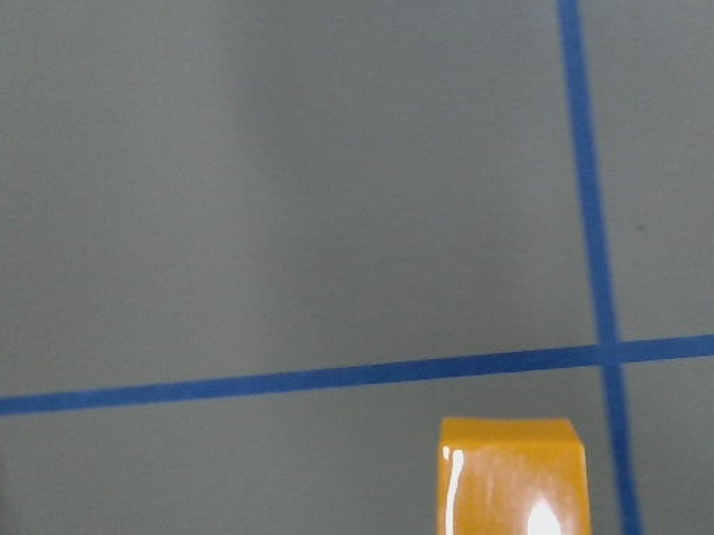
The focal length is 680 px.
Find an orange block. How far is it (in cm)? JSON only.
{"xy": [513, 503], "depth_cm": 13.4}
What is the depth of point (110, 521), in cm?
36.0
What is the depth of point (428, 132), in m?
0.323
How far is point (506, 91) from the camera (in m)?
0.316
